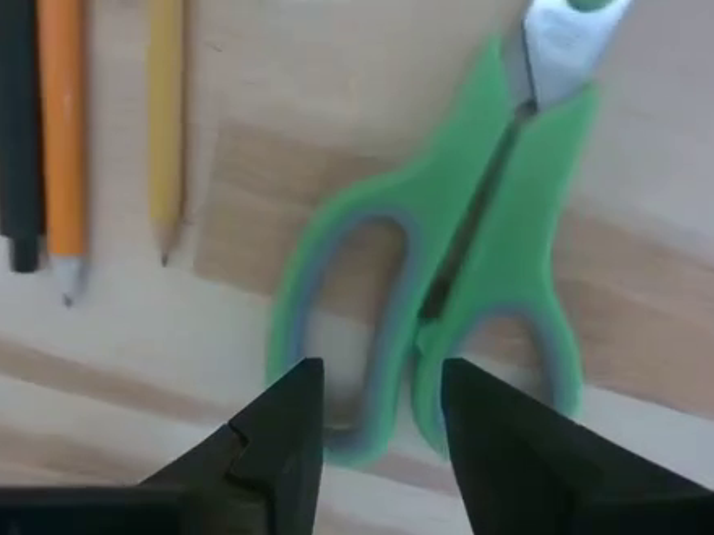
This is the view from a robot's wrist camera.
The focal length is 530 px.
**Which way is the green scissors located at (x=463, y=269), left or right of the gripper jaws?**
Right.

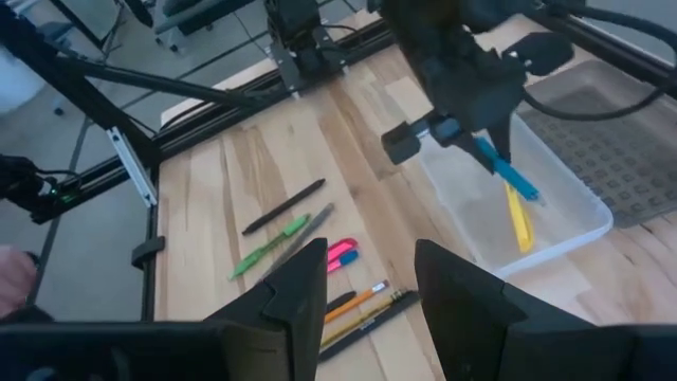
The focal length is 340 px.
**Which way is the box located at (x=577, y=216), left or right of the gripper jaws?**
Right.

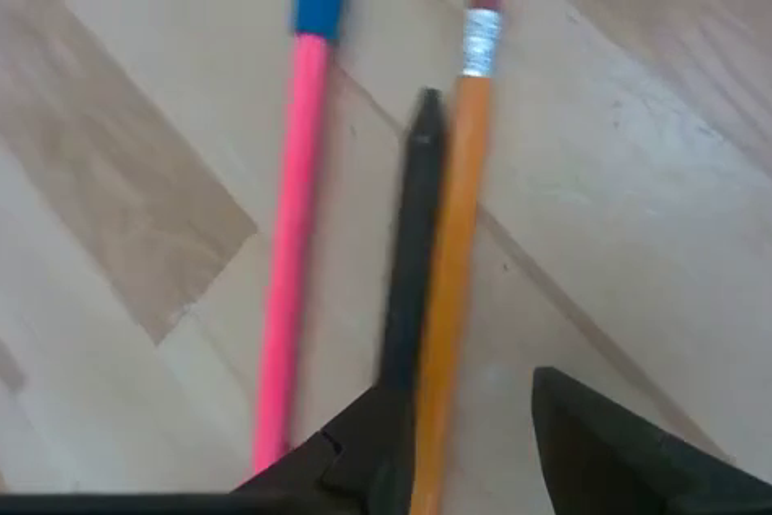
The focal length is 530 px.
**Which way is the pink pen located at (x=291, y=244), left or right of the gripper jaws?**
Left.

